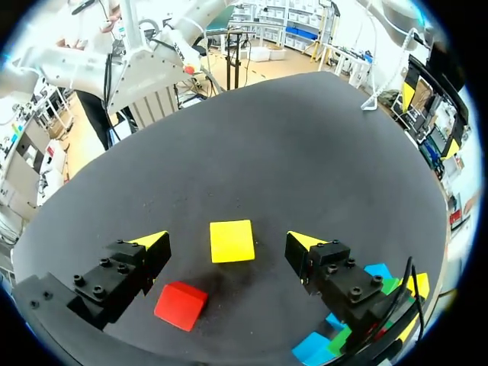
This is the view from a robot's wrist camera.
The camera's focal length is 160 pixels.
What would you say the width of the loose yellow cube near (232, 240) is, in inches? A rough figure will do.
Around 1 inch.
